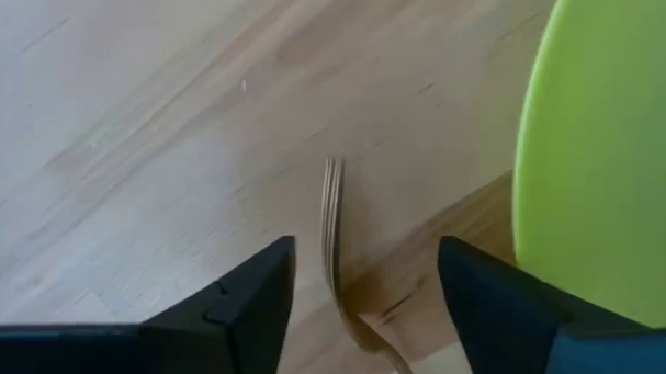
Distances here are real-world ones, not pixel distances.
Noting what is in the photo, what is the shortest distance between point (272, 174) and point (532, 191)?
0.075m

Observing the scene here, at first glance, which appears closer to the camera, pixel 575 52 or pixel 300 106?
pixel 575 52

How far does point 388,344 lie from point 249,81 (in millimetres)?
98

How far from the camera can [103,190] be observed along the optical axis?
4.82 inches

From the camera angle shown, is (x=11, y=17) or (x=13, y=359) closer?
(x=13, y=359)

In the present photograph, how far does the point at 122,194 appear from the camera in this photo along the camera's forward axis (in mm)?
122

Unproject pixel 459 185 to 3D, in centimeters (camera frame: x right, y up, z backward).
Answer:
(3.8, 0.0, -10.6)

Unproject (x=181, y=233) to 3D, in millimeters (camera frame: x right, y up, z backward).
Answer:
(-52, -16, -122)

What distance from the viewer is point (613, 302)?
0.097 metres

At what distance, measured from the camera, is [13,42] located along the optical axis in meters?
0.115

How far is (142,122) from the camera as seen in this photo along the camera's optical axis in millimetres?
115

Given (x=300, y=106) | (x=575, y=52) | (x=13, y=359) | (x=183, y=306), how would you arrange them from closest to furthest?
(x=13, y=359) → (x=183, y=306) → (x=575, y=52) → (x=300, y=106)

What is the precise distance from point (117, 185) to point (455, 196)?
111mm

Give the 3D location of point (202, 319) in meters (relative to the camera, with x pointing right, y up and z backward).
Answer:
(-0.021, -0.022, -0.058)

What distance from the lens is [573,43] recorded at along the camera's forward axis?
0.083 meters

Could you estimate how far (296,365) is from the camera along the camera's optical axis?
0.128 metres

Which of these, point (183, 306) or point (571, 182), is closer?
point (183, 306)

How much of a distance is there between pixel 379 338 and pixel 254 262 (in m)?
0.061

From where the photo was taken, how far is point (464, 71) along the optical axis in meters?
0.099

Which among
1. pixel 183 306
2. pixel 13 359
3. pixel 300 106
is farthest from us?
pixel 300 106

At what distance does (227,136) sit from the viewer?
11.2 cm

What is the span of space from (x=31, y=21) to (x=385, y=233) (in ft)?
0.421

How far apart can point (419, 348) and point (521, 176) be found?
0.221ft
